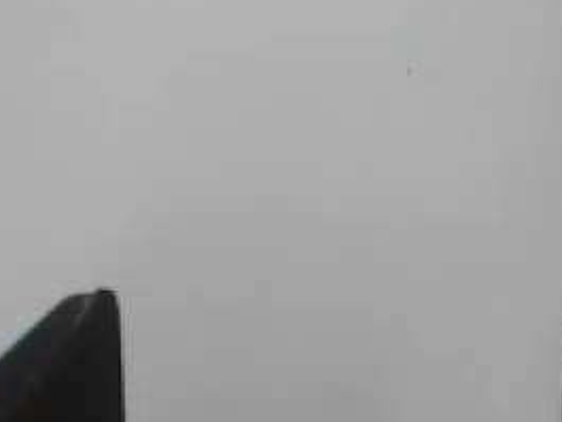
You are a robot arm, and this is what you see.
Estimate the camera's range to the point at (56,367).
I'd say 4.0 inches.
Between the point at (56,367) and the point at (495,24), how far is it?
About 15.2 inches, straight-line.
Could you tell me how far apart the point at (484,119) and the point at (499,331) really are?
That's roughly 3.8 inches.
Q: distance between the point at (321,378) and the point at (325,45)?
About 6.1 inches.
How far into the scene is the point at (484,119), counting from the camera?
Depth: 16.6 inches.
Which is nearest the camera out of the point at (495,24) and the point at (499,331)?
The point at (499,331) is closest.
